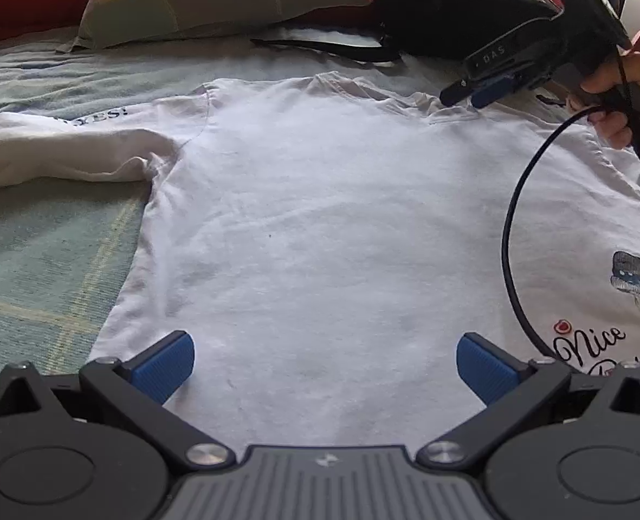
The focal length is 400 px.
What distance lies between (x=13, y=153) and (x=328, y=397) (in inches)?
9.61

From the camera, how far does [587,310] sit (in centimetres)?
20.7

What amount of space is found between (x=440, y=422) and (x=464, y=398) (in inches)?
0.68

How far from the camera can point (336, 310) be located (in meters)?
0.184

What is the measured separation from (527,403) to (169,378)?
0.100 meters

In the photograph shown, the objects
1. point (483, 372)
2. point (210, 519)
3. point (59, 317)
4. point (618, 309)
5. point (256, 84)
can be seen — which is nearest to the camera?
point (210, 519)

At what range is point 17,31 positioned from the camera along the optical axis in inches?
20.28

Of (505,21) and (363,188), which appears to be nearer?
(363,188)

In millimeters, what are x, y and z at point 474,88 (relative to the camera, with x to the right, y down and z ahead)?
(134, -147, 307)

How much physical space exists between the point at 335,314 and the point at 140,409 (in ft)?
0.386

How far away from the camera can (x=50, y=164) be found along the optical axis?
217mm

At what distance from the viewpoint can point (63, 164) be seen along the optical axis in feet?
0.718

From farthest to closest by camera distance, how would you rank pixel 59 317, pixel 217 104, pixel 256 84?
pixel 256 84
pixel 217 104
pixel 59 317

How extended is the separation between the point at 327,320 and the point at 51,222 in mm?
169

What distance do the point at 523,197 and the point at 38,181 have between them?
35.2cm

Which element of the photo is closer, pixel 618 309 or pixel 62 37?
pixel 618 309

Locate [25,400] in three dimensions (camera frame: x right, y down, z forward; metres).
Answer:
(-0.070, 0.034, 0.073)

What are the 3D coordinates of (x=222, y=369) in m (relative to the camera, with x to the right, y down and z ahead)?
(-0.039, 0.044, 0.154)

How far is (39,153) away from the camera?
0.211 meters

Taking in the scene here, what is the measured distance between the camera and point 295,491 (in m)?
0.053

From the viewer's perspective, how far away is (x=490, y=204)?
266 mm

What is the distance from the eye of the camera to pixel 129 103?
12.82 inches

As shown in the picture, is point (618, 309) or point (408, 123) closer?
point (618, 309)
